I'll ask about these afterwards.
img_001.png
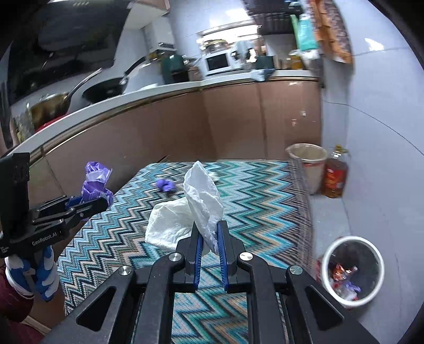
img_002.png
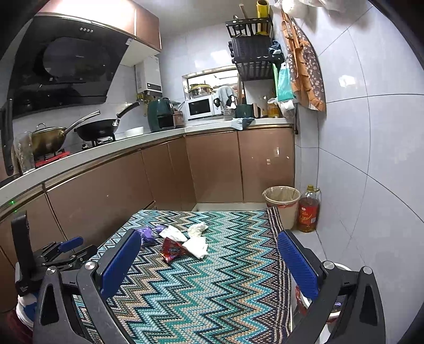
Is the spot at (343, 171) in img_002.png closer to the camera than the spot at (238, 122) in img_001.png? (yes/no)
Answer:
Yes.
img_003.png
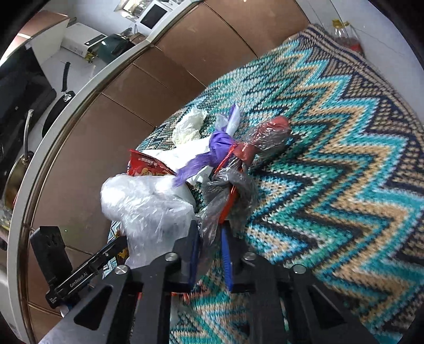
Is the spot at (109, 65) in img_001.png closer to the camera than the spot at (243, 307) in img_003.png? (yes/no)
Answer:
No.
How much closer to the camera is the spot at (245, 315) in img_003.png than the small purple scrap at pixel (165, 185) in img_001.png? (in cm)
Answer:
36.4
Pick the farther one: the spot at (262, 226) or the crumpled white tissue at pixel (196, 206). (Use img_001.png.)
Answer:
spot at (262, 226)
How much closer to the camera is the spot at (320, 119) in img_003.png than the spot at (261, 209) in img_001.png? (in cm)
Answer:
21.8
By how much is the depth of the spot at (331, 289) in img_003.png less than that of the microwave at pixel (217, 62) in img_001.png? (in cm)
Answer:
132.3
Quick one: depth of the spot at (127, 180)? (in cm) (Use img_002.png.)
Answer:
72.4
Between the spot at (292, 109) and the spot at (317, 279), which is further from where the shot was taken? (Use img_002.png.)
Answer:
spot at (292, 109)
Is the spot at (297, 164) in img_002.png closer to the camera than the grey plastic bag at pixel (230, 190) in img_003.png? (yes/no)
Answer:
No.
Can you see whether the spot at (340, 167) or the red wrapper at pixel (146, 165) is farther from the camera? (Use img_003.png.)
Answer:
red wrapper at pixel (146, 165)
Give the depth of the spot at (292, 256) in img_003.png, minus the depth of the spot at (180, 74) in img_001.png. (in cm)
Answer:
-108.8
